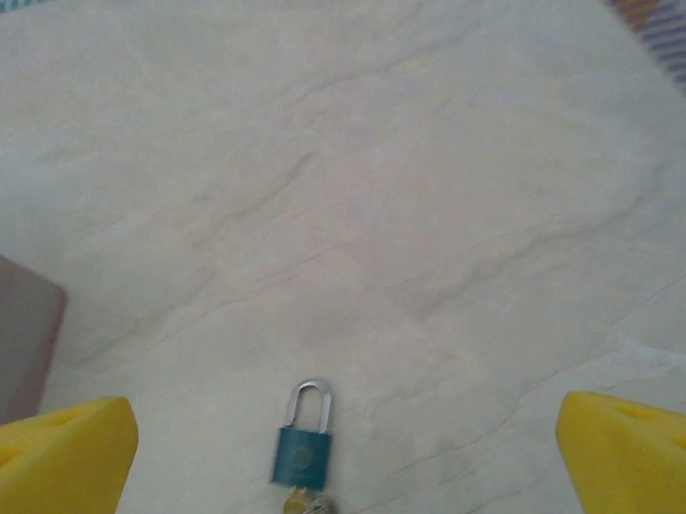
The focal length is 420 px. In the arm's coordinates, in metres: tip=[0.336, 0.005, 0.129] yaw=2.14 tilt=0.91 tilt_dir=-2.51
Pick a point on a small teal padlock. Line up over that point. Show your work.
Small teal padlock: pixel (301, 455)
Spot straight below the gripper: (364, 439)
Offset right in the picture ~ -0.028 m
Offset up in the picture ~ -0.007 m
Picture right, in the arm's axes = (cos(yaw), sin(yaw)) = (cos(2.14), sin(2.14)) = (-0.539, 0.842)
Picture up, in the arm's axes = (-sin(yaw), cos(yaw)) = (-0.842, -0.539)
Move = offset right * picture right + offset up * picture up = -0.028 * (-0.539, 0.842) + (-0.007) * (-0.842, -0.539) = (0.021, -0.020) m
Target = tip + move = (0.336, 0.005) + (0.021, -0.020) = (0.357, -0.015) m
Length of the move = sqrt(0.021**2 + (-0.020)**2) = 0.029 m
Lined up before the move (within 0.02 m)? 0.029 >= 0.02, so no
